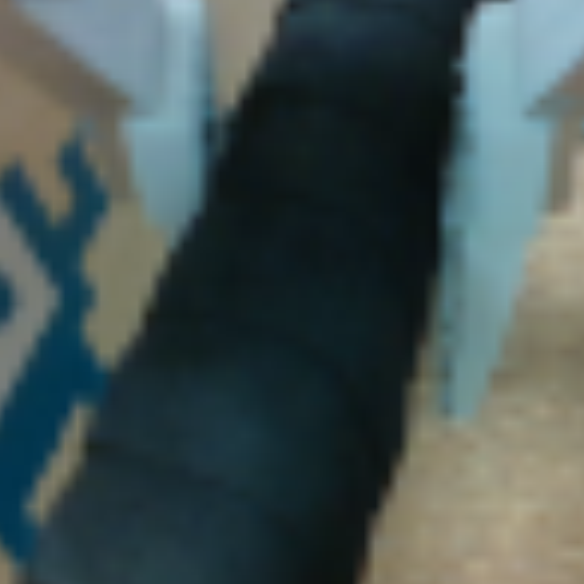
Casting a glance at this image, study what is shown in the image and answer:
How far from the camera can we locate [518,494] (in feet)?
0.96

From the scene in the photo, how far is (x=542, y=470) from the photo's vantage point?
0.969 feet

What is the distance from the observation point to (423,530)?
0.963 ft

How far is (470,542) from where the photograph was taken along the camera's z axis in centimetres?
28.7

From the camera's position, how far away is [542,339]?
1.060ft

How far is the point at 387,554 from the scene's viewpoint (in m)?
0.29

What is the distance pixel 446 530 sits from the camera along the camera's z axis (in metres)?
0.29
